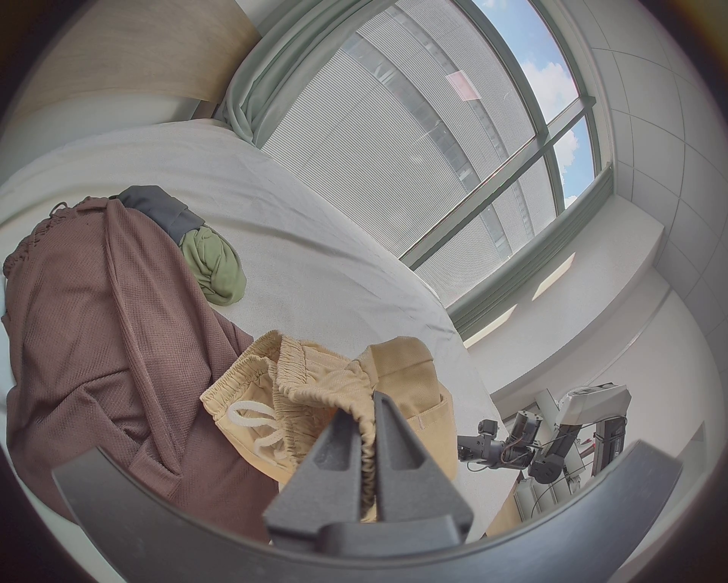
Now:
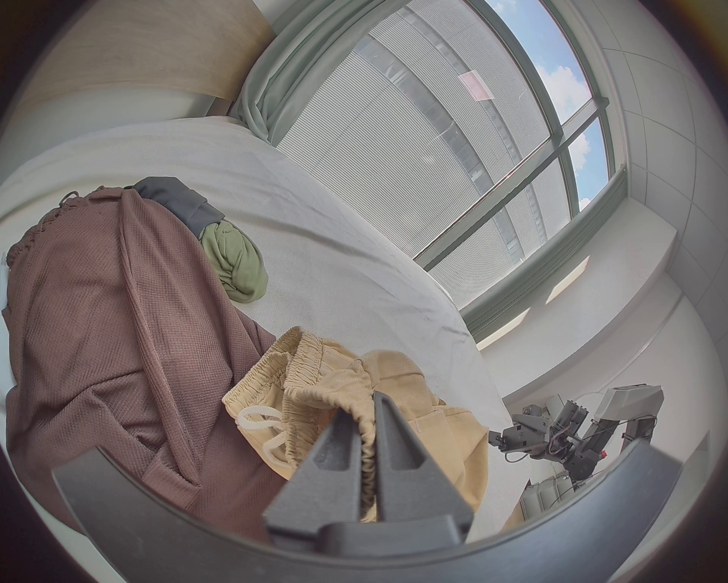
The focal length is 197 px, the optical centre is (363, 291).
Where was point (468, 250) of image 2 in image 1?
[453, 249]
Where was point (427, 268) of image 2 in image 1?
[413, 266]
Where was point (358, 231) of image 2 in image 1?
[342, 232]
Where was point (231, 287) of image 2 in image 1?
[210, 291]
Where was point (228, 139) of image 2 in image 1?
[212, 142]
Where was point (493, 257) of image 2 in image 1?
[479, 256]
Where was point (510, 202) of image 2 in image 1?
[496, 200]
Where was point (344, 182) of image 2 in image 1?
[328, 183]
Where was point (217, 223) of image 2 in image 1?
[197, 229]
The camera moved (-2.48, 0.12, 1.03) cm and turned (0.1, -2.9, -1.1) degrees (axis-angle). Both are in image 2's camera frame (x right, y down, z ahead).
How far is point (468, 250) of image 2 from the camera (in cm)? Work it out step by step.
Same point in image 1: (453, 249)
Lens distortion: too large to triangulate
Estimated depth ≈ 144.6 cm
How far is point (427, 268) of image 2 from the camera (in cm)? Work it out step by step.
Same point in image 1: (413, 266)
Lens distortion: small
Without the rotation = (413, 266) rotated by (-0.1, 2.9, 1.1) degrees = (424, 267)
Parallax in x = 424 - 427 = -3 px, too small to triangulate
Estimated depth ≈ 149.4 cm
